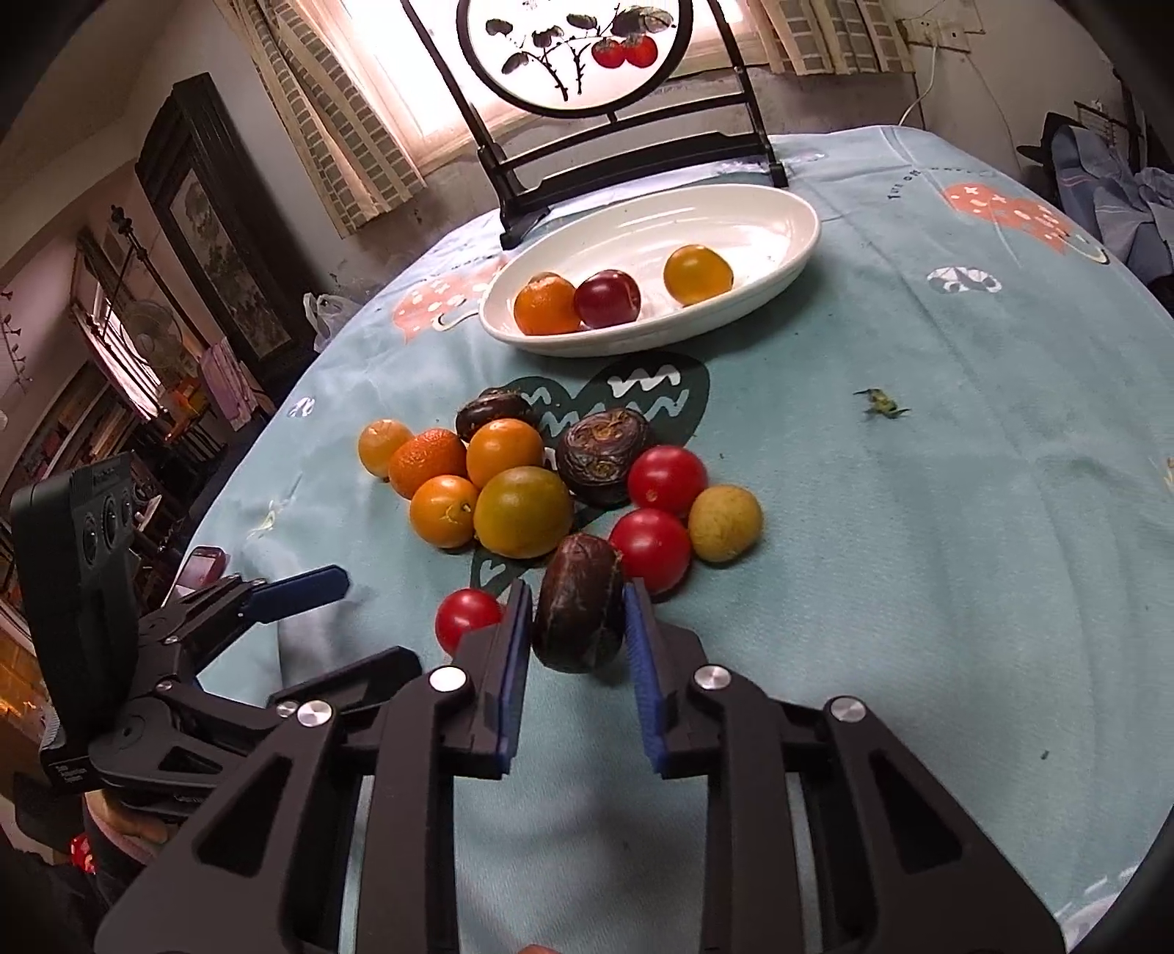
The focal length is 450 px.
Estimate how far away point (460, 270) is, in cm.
50.7
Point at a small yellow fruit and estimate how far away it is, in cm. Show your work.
Location: (723, 514)
Edge pixels: (725, 485), (725, 562)
Size in the image = 562 - 485 = 77 px
True size ≈ 2.6 cm
Distance from the camera = focal length · true size / size in the image = 450 · 2.6 / 77 = 15.2 cm
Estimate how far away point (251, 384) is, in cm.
159.5
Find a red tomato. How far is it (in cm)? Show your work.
Location: (654, 544)
Edge pixels: (635, 510), (673, 587)
Size in the image = √((673 - 635)² + (587 - 510)²) = 86 px
True size ≈ 2.8 cm
Distance from the camera = focal length · true size / size in the image = 450 · 2.8 / 86 = 14.7 cm
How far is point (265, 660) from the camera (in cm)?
21.2
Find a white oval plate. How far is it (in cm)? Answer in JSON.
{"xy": [764, 230], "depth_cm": 28.8}
